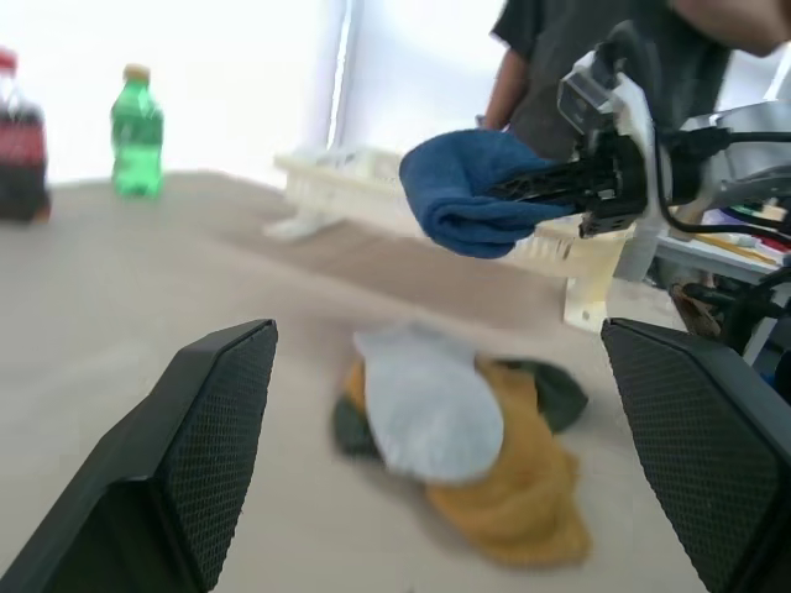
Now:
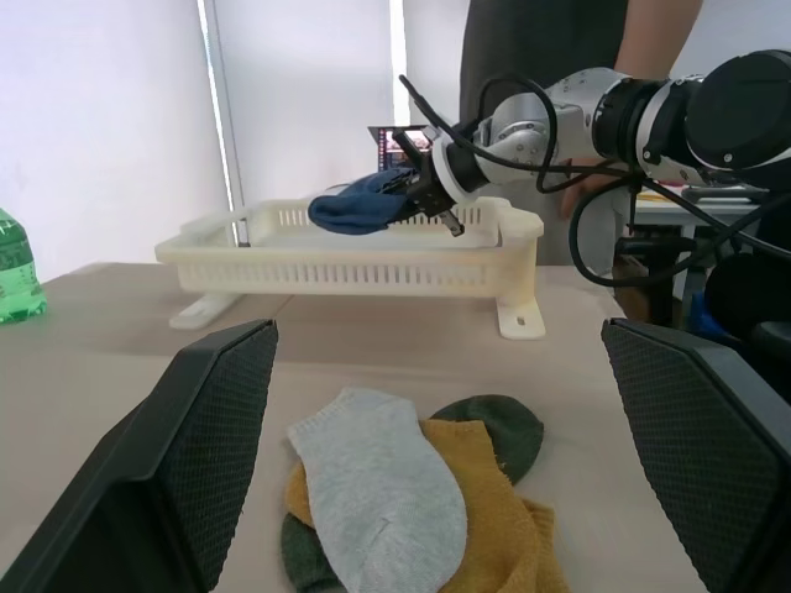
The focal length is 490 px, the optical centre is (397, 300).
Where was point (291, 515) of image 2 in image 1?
[346, 394]
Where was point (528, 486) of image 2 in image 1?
[564, 441]
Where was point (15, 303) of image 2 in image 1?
[140, 175]
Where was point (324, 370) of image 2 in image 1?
[393, 303]
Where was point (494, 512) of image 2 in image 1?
[528, 444]
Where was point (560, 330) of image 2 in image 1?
hidden
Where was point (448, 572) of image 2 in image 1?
[476, 473]
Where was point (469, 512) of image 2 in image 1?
[504, 437]
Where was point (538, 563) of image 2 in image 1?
[556, 495]
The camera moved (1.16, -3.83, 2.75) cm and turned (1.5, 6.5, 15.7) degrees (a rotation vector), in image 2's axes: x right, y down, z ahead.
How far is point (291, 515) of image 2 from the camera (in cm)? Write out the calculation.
Match in image 1: (346, 394)
Lens distortion: small
Without the rotation = (346, 394) rotated by (-1.5, -6.5, -15.7) degrees = (319, 427)
Disparity in y = 427 - 515 = -88 px
Pixels from centre = 427 - 300 = 127 px
Depth = (focal length * move down - pixels from centre * move ahead) / disparity = (490 * (-3.83) - 127 * 2.75) / (-88) = (-1876.7 - 349.25) / (-88) = -2225.95 / (-88) = 25.3 cm
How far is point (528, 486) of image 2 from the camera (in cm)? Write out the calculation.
Match in image 1: (564, 441)
Lens distortion: small
Without the rotation = (564, 441) rotated by (-1.5, -6.5, -15.7) degrees = (538, 408)
Disparity in y = 408 - 486 = -78 px
Pixels from centre = 408 - 300 = 108 px
Depth = (focal length * move down - pixels from centre * move ahead) / disparity = (490 * (-3.83) - 108 * 2.75) / (-78) = (-1876.7 - 297) / (-78) = -2173.7 / (-78) = 27.9 cm
